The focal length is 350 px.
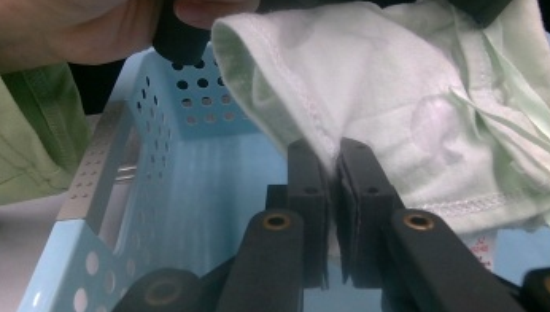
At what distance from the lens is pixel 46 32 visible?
139 millimetres

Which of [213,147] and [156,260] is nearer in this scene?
[156,260]

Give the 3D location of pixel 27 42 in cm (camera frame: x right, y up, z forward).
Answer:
(-9.9, 4.6, 14.3)

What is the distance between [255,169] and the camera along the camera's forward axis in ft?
0.868

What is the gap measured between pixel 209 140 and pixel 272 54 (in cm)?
18.9

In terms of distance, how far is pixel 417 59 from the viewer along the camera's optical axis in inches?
5.21

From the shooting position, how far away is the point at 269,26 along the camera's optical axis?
11.6 centimetres

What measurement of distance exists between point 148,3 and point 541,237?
25.6 centimetres

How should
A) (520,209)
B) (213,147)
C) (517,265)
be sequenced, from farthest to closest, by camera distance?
(213,147) > (517,265) > (520,209)

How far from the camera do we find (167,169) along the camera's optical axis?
25.2 cm

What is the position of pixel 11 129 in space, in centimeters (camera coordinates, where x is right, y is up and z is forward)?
(-10.8, 1.1, 14.7)

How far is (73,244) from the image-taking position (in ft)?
0.428

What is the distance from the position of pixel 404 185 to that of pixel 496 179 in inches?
1.34

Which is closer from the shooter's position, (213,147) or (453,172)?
(453,172)

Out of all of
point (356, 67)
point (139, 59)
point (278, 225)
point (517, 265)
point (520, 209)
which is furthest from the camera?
point (139, 59)

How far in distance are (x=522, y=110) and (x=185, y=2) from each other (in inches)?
5.41

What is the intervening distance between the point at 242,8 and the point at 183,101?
13.8 centimetres

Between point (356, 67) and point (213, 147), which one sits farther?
point (213, 147)

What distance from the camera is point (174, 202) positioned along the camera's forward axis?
24.6cm

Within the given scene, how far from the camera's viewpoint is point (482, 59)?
131 mm

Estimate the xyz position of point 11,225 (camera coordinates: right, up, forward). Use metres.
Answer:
(-0.179, -0.047, 0.246)

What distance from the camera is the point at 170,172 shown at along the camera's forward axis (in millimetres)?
259

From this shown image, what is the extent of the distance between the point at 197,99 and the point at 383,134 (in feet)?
0.599
